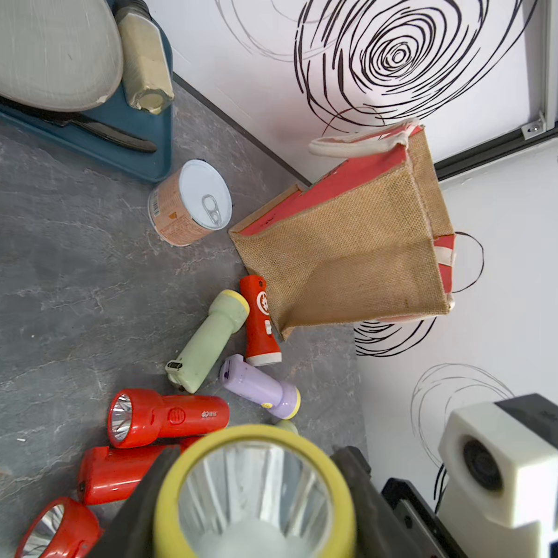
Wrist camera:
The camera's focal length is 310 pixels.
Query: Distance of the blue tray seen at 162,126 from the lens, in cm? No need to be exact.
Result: 39 centimetres
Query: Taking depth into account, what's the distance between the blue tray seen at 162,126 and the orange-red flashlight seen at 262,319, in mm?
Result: 263 millimetres
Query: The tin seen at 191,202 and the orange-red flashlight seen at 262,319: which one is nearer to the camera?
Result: the tin
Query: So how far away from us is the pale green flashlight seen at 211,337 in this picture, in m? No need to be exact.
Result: 0.35 metres
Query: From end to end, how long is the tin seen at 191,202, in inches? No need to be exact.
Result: 4 inches
